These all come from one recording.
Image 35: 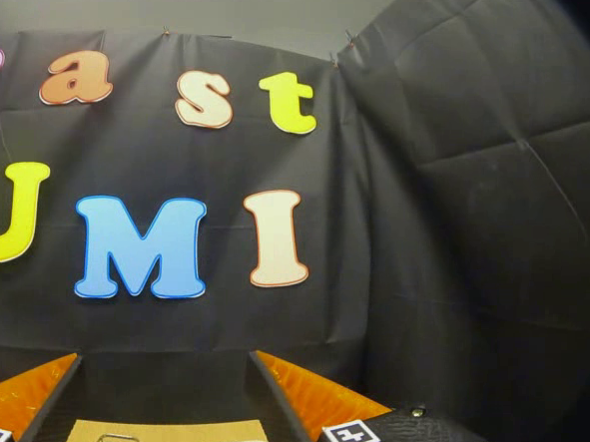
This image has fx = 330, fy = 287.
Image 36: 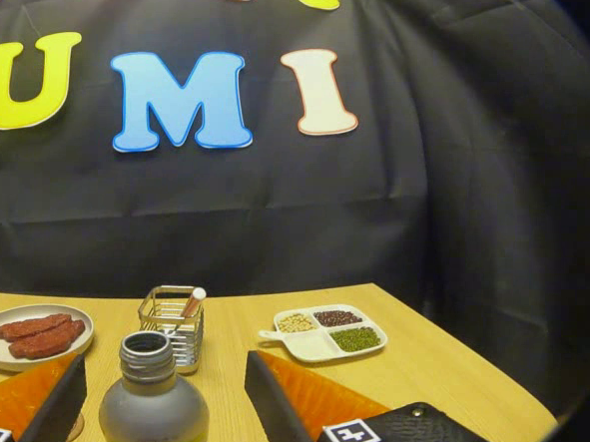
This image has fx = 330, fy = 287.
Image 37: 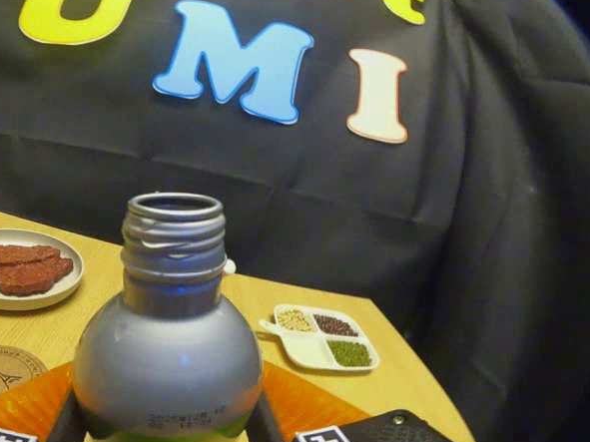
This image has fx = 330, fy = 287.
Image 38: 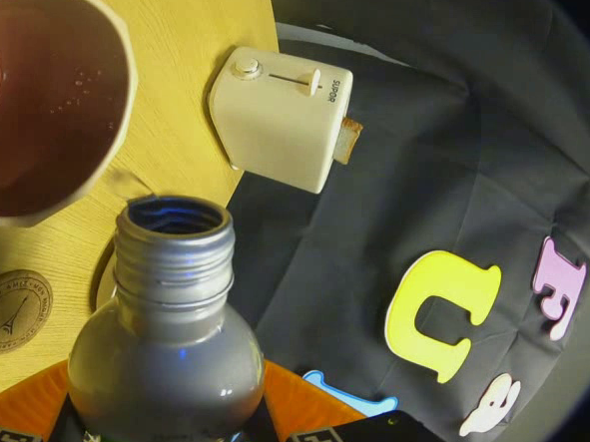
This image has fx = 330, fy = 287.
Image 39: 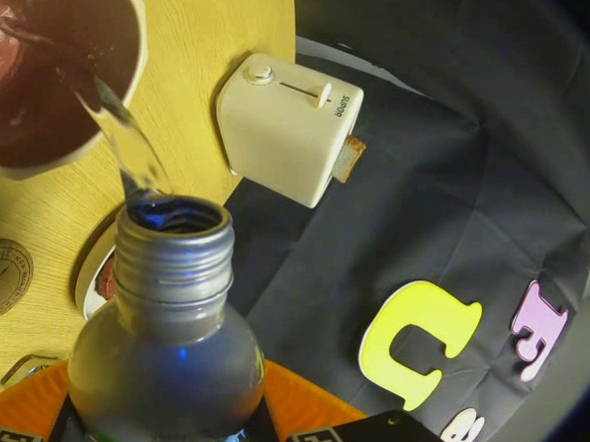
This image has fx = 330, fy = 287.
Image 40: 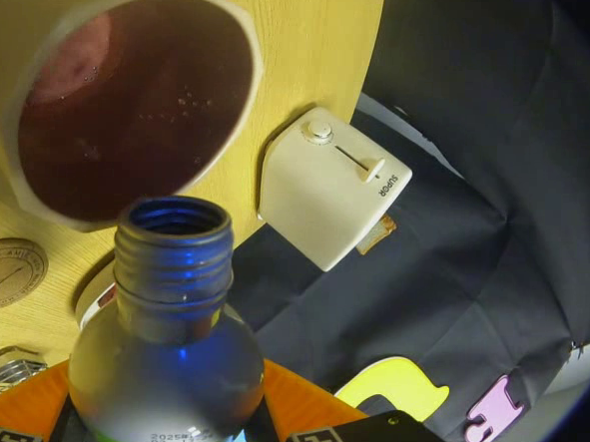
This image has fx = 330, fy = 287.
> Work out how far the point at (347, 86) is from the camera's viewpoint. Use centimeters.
51.0 centimetres
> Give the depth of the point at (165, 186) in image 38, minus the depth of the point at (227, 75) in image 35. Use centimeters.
-57.2 centimetres
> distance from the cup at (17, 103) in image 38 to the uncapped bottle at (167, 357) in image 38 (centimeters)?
13.6 centimetres
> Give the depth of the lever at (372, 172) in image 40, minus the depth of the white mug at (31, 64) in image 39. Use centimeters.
25.6 centimetres
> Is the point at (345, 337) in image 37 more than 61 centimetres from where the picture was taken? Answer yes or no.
no
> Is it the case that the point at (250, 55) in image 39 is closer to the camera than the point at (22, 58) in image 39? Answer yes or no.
no
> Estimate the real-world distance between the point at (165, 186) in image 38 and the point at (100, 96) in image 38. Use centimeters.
26.5 centimetres
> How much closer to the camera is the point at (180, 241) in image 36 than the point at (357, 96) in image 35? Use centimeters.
39.7 centimetres
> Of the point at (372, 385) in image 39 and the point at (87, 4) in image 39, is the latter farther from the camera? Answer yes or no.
no
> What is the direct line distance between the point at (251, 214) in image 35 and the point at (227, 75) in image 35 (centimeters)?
51.1 centimetres
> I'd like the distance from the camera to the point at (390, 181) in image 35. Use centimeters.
93.0 centimetres
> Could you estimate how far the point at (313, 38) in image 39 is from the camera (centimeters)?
78.1 centimetres
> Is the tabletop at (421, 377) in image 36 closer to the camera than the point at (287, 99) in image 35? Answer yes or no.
yes
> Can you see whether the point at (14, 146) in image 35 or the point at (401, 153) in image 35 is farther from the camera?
the point at (401, 153) in image 35
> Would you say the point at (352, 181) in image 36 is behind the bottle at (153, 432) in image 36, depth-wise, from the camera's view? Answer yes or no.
yes
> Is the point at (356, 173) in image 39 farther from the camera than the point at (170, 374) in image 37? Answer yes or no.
yes
